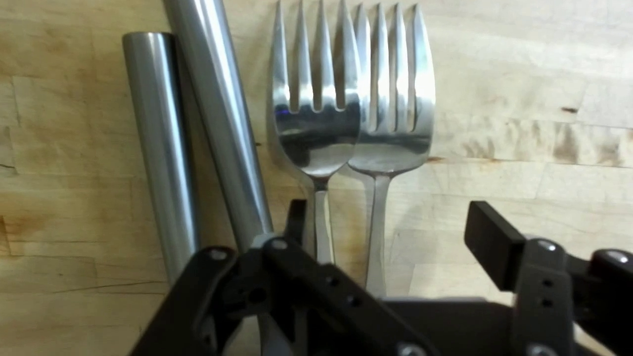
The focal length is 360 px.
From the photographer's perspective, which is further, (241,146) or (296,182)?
(296,182)

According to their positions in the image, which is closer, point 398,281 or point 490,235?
point 490,235

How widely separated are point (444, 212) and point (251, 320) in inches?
5.21

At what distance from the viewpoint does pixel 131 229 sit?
7.67 inches

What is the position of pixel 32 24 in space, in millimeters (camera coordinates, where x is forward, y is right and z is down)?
(156, -123, -67)

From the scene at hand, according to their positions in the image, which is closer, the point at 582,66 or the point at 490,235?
the point at 490,235

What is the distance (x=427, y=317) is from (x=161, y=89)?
0.438ft

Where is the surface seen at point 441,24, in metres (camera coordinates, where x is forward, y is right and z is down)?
(0.175, 0.059, -0.075)

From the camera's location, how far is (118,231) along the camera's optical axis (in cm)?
19.5

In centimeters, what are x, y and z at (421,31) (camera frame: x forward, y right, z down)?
(17.1, 4.8, -7.0)

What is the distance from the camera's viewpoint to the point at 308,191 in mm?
198

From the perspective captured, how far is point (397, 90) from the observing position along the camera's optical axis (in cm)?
17.1

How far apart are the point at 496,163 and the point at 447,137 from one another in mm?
35

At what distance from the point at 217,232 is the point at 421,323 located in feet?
0.452

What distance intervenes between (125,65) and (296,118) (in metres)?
0.082

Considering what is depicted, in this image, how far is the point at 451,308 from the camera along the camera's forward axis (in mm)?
93

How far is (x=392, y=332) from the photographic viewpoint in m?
0.074

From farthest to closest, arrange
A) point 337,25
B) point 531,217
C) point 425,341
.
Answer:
point 531,217 → point 337,25 → point 425,341

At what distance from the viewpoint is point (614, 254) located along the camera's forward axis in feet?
0.371

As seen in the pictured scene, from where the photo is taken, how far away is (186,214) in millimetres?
169

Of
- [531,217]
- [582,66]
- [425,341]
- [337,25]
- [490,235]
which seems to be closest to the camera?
[425,341]

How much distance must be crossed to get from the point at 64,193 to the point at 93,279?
5.2cm

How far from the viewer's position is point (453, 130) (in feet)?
0.638
